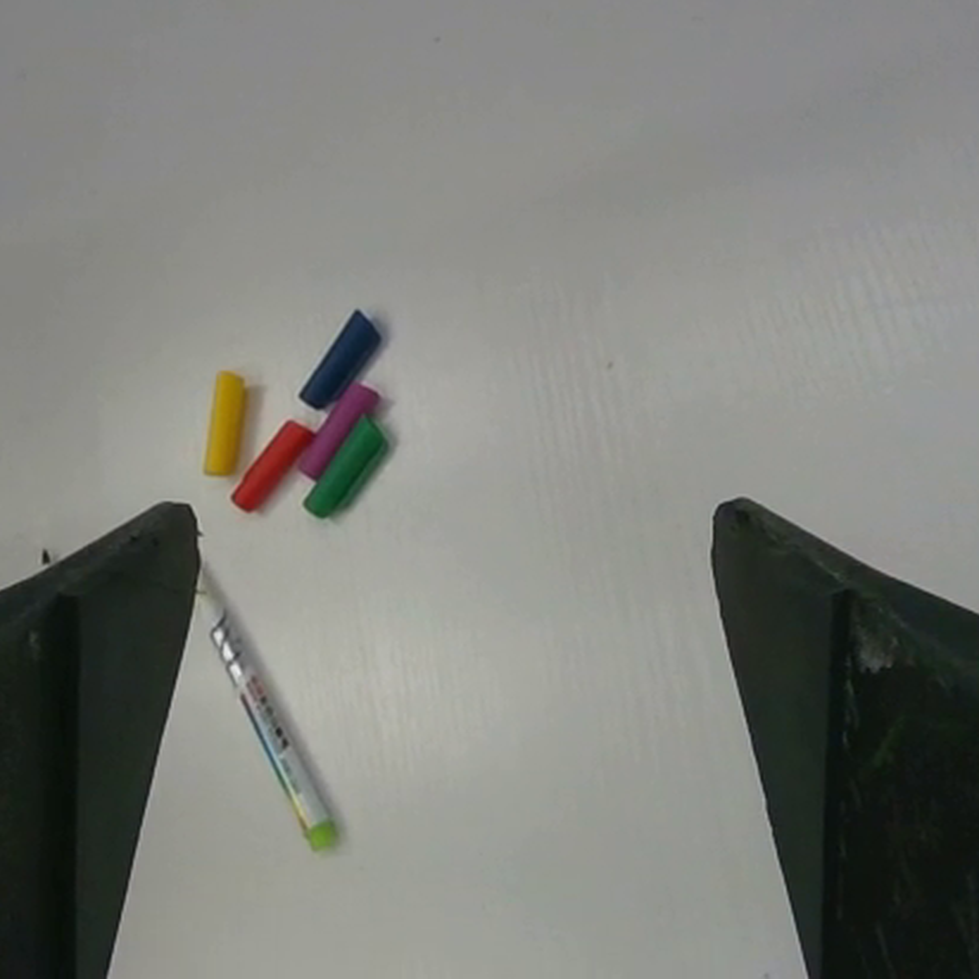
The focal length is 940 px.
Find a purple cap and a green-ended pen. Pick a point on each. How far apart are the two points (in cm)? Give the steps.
Purple cap: pixel (362, 398), depth ≈ 35.6 cm
Green-ended pen: pixel (279, 742), depth ≈ 33.9 cm
Offset across the image ≈ 12.9 cm
Depth offset = 35.6 - 33.9 = 1.7 cm
Distance = sqrt(offset across the image^2 + depth offset^2) = sqrt(12.9^2 + 1.7^2) = 13.0 cm
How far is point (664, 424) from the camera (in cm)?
31.9
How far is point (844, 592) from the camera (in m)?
0.101
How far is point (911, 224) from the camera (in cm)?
30.3
